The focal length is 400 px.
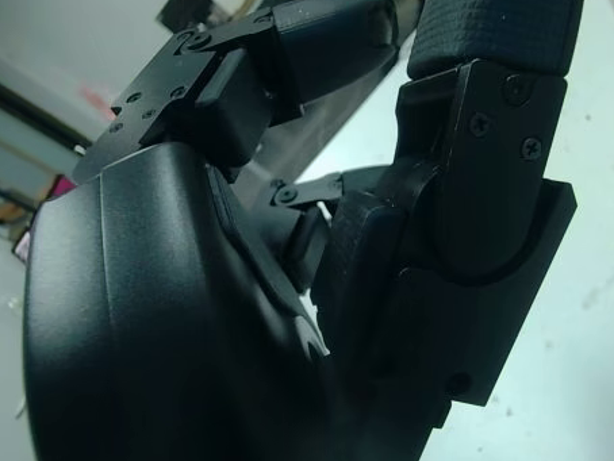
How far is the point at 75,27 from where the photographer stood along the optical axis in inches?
156.95

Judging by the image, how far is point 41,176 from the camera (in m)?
3.94

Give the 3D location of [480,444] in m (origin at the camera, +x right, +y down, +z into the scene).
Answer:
(0.088, 0.108, 0.193)

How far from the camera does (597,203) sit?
0.21m

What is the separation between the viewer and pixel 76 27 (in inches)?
156.91

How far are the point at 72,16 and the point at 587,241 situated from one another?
4.80 m

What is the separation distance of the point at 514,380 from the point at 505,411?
16 millimetres

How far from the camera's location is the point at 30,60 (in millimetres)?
4202

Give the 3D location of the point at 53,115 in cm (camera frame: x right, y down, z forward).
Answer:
(-262.9, -118.9, 442.9)

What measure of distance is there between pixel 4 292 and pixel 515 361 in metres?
3.43

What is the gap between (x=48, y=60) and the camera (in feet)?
13.70

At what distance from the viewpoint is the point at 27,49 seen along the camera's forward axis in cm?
415.6

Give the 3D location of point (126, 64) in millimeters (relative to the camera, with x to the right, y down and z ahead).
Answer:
(-1723, -1590, 4067)

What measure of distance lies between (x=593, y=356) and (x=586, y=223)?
7.4 centimetres

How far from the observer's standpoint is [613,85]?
24.4 centimetres

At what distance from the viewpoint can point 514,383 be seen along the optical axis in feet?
0.64
